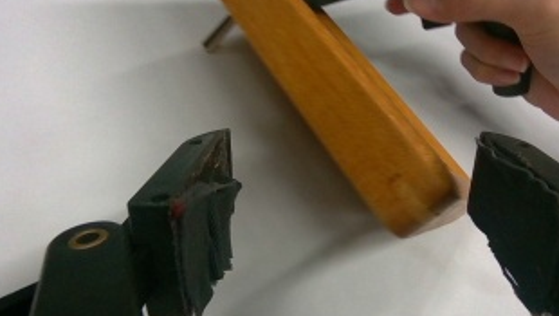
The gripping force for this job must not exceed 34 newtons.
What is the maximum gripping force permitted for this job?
34 newtons

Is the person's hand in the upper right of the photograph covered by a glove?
No, the hand is bare.

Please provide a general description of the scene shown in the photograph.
A long, orange-brown wooden bar extends diagonally over a plain, pale surface, with the dark, worn jaws of a gripper on either side in the foreground. At the upper right, a person's hand holds a black object, and a short metal rod is visible near the top of the bar.

Report the depth value at the point at (217,33).
236 millimeters, roughly.

From the surface at (476,94), how far is the point at (217,33)?
Best guess: 198 millimeters.

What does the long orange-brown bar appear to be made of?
It appears to be made of wood.

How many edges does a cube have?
Twelve edges

